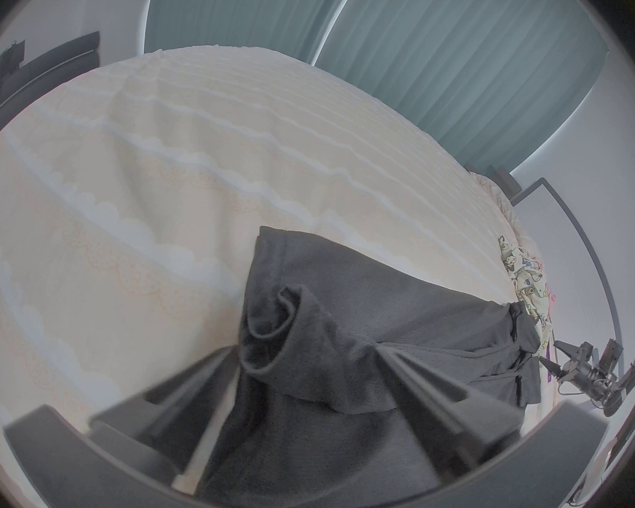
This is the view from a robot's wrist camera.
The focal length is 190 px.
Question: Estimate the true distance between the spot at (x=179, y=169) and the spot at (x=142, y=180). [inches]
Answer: Approximately 1.1 inches

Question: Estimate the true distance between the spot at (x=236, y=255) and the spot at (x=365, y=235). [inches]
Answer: Approximately 4.3 inches

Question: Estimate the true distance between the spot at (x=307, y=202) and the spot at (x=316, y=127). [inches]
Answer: Approximately 6.6 inches

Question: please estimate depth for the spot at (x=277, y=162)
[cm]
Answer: Approximately 16.2 centimetres

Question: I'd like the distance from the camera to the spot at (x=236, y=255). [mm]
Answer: Approximately 103 millimetres

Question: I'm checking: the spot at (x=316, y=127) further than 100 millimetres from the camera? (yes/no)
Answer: Yes

